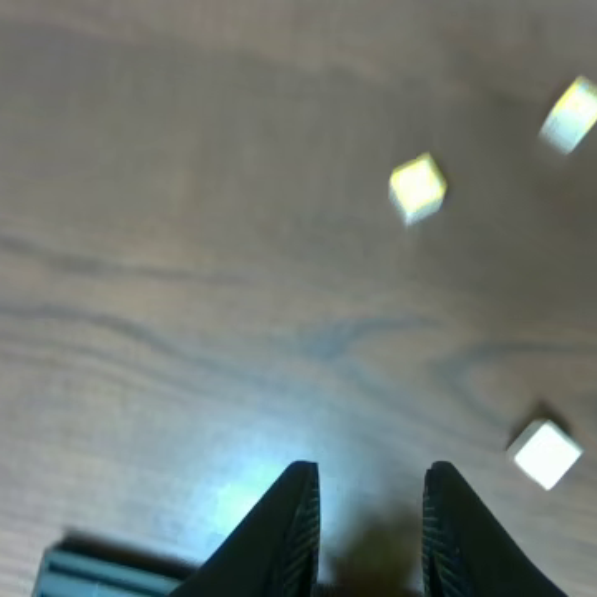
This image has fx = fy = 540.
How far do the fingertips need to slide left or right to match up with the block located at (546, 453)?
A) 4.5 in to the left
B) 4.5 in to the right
B
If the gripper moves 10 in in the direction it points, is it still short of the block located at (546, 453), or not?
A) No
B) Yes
A
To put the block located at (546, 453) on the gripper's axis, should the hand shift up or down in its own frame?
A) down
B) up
A
